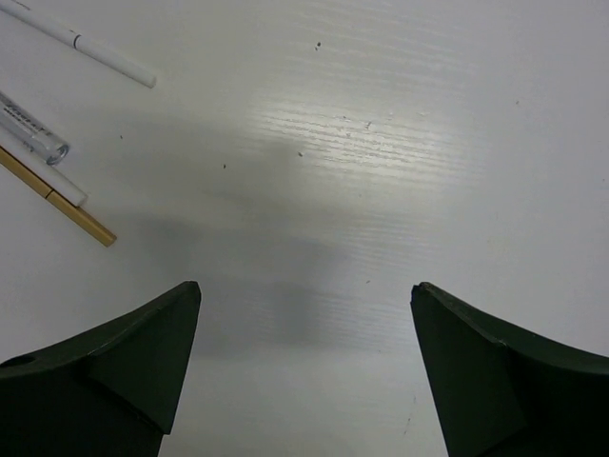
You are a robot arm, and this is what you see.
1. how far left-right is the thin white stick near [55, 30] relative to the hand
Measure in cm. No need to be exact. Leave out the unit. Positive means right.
-12
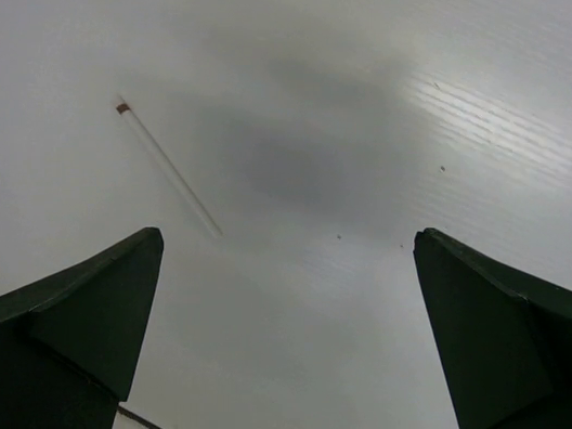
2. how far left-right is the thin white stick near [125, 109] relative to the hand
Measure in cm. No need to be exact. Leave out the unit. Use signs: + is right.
-12
